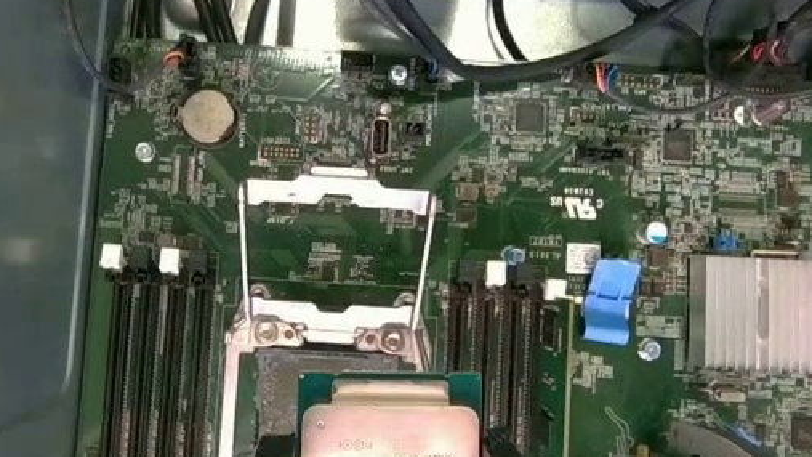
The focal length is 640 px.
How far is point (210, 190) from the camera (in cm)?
24.1
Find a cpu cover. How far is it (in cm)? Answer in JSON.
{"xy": [337, 191], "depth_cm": 24.0}
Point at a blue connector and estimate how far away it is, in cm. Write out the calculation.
Position in the image: (611, 299)
Endpoints: (603, 342), (615, 259)
Apparent size = √((615 - 603)² + (342 - 259)²) = 84 px
Actual size ≈ 3.1 cm
Distance = focal length · actual size / apparent size = 640 · 3.1 / 84 = 23.6 cm
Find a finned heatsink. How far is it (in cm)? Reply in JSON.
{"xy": [755, 315], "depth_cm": 22.9}
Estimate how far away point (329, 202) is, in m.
0.241
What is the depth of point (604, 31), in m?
0.262
